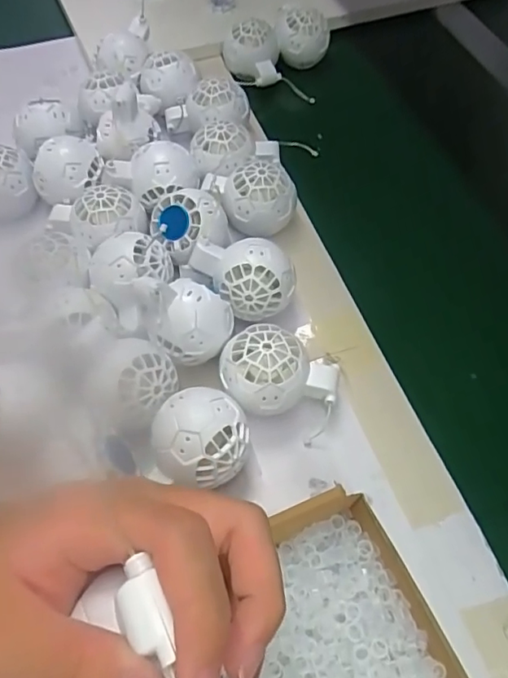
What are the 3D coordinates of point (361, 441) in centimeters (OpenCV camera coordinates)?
(7.5, 7.2, 37.7)

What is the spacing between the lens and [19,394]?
1.087 ft

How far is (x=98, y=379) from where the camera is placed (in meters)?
0.335

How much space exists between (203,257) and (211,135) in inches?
5.22

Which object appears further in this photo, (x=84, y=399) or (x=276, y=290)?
(x=276, y=290)

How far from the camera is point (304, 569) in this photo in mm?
294

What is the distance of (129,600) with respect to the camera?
0.486ft

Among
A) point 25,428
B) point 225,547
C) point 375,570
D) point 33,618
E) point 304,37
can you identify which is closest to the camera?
point 33,618

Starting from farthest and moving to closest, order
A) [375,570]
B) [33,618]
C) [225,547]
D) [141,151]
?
[141,151]
[375,570]
[225,547]
[33,618]

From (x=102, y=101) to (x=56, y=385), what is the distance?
304mm

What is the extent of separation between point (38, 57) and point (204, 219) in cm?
40.9

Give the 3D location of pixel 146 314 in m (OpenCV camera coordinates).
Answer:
(-0.081, -0.019, 0.395)

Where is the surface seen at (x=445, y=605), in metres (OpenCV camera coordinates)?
(0.116, 0.161, 0.329)

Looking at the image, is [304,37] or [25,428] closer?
[25,428]

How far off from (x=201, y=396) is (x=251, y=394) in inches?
1.39

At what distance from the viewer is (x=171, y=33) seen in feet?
2.198

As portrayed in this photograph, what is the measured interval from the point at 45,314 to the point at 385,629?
0.287 m

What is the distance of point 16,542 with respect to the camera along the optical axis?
0.548ft

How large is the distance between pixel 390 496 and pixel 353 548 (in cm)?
7.4

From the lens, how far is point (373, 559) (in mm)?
293

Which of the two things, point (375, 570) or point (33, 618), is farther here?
point (375, 570)

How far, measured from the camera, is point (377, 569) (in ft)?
0.956

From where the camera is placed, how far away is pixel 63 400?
0.333 meters
